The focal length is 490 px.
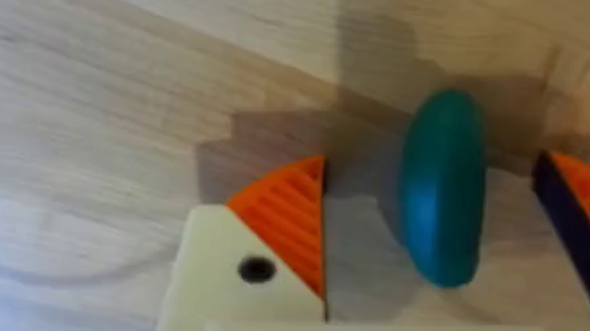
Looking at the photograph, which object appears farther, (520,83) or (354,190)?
(354,190)

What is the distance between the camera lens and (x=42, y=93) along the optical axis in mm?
172

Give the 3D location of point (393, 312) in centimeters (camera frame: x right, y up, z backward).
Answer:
(4.9, -7.3, -24.1)

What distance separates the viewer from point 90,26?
6.35 inches

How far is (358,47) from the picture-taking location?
171 millimetres

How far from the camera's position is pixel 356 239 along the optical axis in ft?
0.705

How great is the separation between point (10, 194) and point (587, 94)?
8.95 inches

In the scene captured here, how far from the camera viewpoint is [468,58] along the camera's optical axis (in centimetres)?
17.5

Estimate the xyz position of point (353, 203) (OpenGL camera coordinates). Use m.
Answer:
(0.025, -0.016, -0.205)

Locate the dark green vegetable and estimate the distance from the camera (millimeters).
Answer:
[440, 189], 162 millimeters

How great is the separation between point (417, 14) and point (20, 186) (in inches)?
6.33

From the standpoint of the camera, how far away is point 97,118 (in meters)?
0.178

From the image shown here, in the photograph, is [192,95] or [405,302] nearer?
[192,95]

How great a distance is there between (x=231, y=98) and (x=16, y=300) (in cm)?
13.6

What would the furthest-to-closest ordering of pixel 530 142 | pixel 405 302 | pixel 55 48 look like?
1. pixel 405 302
2. pixel 530 142
3. pixel 55 48

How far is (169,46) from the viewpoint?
0.545 feet

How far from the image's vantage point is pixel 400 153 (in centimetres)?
19.4

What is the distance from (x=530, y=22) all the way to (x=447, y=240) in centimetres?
8.4
